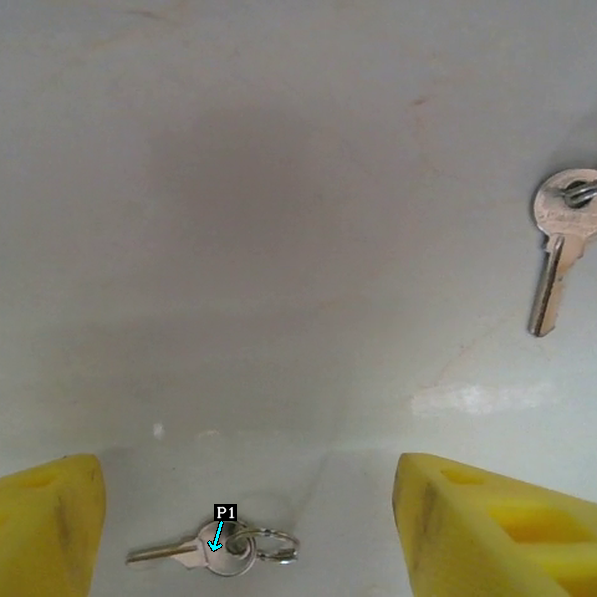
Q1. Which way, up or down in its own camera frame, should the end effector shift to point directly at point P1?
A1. Down

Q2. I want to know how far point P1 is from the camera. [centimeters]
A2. Approx. 11.4 centimeters

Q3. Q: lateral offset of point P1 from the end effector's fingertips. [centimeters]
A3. 0.8 centimeters left

